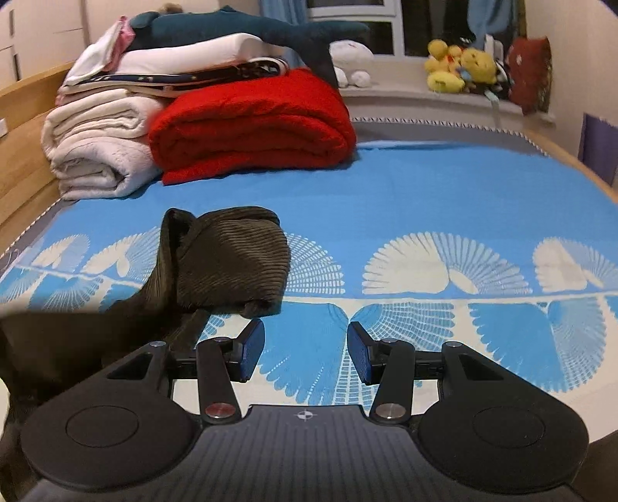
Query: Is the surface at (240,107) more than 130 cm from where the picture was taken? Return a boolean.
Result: false
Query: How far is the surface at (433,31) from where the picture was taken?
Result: 133.0 cm, roughly.
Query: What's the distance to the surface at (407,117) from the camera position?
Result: 101.0 cm.
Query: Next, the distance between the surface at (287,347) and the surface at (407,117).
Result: About 104.6 cm, straight-line.
